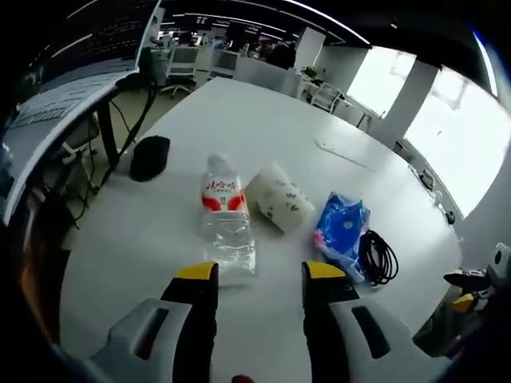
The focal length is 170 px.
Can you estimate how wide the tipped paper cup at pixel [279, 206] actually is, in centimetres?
5.4 centimetres
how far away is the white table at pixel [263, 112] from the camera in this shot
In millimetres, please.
539 millimetres
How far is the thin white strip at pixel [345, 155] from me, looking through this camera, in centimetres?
51.9 centimetres
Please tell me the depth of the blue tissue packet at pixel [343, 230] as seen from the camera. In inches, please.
9.2 inches
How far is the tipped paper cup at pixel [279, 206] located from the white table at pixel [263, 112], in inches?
17.5 inches
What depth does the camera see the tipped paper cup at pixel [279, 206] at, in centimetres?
19.7 centimetres
